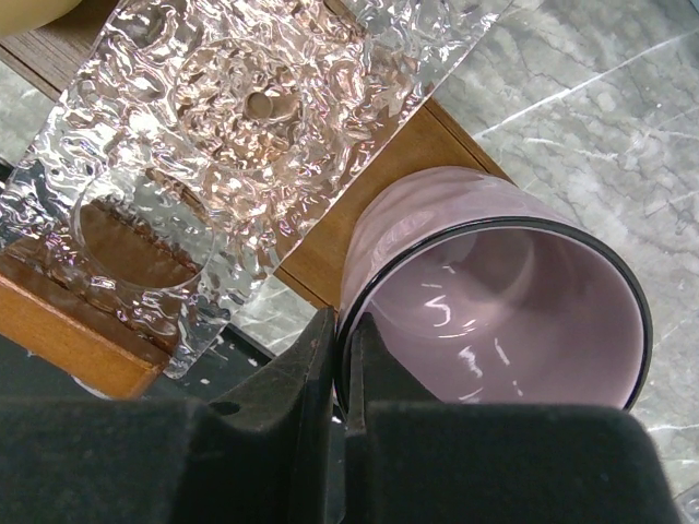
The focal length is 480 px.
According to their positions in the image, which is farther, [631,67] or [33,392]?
[33,392]

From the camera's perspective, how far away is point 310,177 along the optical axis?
138mm

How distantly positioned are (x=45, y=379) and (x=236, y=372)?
0.333 ft

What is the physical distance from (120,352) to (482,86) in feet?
0.586

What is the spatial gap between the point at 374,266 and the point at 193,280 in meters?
0.063

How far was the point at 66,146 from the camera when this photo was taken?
0.133m

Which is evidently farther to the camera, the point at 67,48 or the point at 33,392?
the point at 33,392

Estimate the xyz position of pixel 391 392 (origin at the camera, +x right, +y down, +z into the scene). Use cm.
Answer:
(0.7, 2.3, 8.2)

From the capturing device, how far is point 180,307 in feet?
0.510

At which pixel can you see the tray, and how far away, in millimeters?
(394,171), 197 millimeters

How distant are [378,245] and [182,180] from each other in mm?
59

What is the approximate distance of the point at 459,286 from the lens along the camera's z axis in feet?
0.651

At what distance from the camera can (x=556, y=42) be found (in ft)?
0.665

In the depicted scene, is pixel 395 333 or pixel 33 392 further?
pixel 33 392

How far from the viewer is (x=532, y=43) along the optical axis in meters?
0.202

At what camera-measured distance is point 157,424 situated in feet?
0.108

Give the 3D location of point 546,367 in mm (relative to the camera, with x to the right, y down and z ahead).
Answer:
(69, 37, 162)

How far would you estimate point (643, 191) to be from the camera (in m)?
0.229
